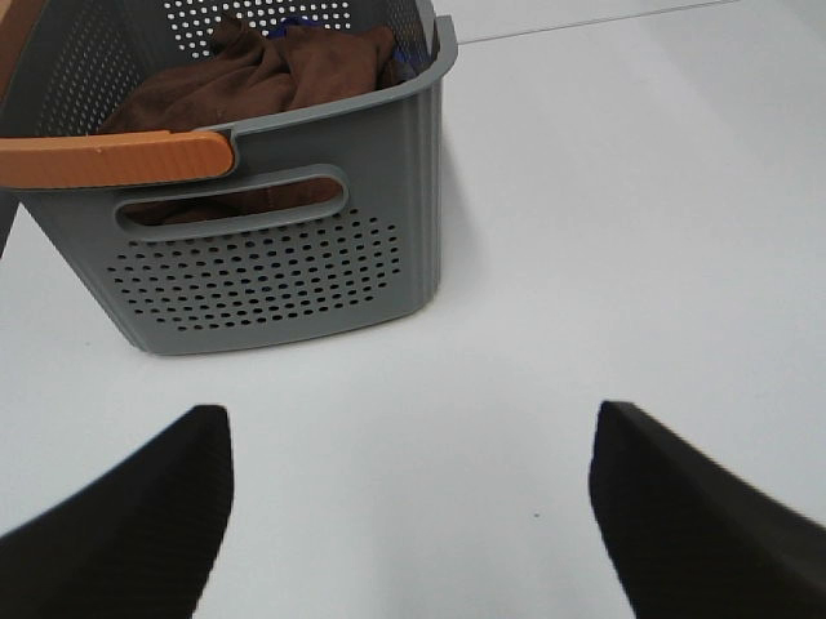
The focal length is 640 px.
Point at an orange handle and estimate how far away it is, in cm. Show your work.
Pixel: (118, 157)
Edges: (115, 134), (117, 185)
Size in pixels = √((117 - 115)² + (185 - 134)²) = 51 px
Physical size ≈ 2.5 cm
Distance = focal length × physical size / size in pixels = 640 × 2.5 / 51 = 31.4 cm
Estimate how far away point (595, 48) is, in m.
0.68
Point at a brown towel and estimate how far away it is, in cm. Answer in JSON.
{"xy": [260, 78], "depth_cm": 49.4}
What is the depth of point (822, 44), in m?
0.66
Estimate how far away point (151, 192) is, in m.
0.33
